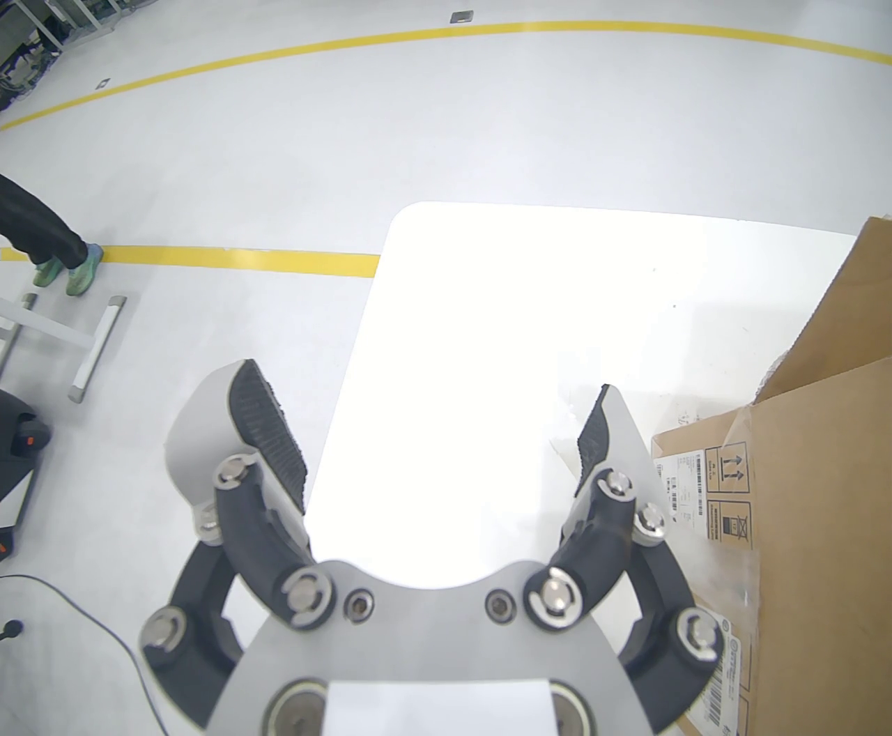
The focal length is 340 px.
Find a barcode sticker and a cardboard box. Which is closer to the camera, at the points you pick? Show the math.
Barcode sticker: at (679, 474), depth ≈ 28.4 cm
Cardboard box: at (794, 468), depth ≈ 15.3 cm
Depths: 15.3 < 28.4
Answer: cardboard box
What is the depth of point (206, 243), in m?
1.41
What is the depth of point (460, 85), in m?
1.47
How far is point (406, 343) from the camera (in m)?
0.44
